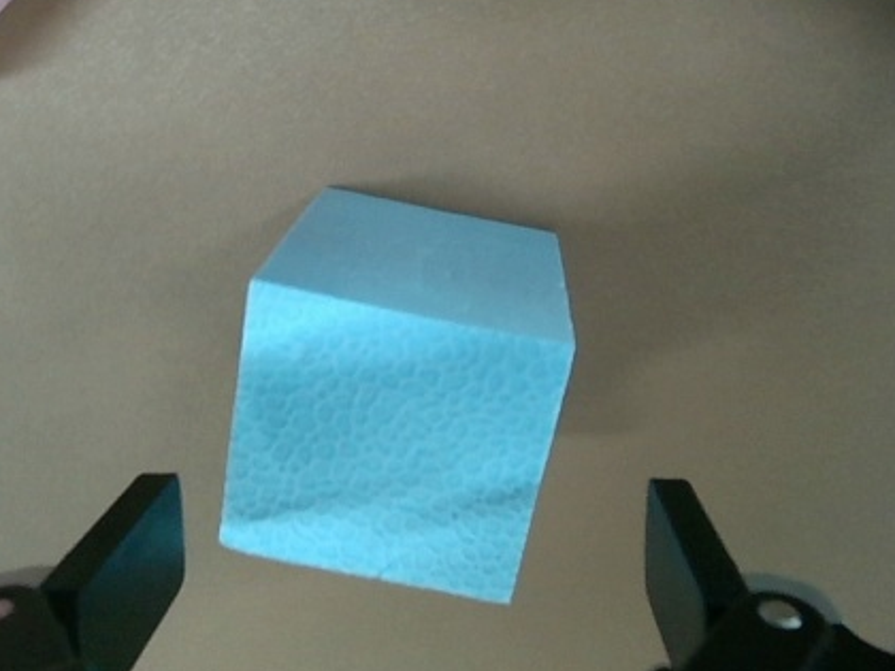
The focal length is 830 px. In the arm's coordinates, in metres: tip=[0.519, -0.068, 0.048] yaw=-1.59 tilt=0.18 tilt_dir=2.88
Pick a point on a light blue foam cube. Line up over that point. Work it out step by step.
Light blue foam cube: pixel (401, 393)
Going straight down, the gripper lands at: (413, 527)
Offset right in the picture ≈ -0.001 m
Offset up in the picture ≈ 0.032 m
Picture right, in the arm's axes = (cos(yaw), sin(yaw)) = (cos(-1.59), sin(-1.59)) = (-0.019, -1.000)
Picture up, in the arm's axes = (-sin(yaw), cos(yaw)) = (1.000, -0.019)
Move = offset right × picture right + offset up × picture up = -0.001 × (-0.019, -1.000) + 0.032 × (1.000, -0.019) = (0.032, 0.000) m
Goal = tip + move = (0.519, -0.068) + (0.032, 0.000) = (0.551, -0.068) m
Length of the move = √(0.032² + 0.000²) = 0.032 m
Lined up before the move (within 0.02 m)? 0.032 ≥ 0.02, so no
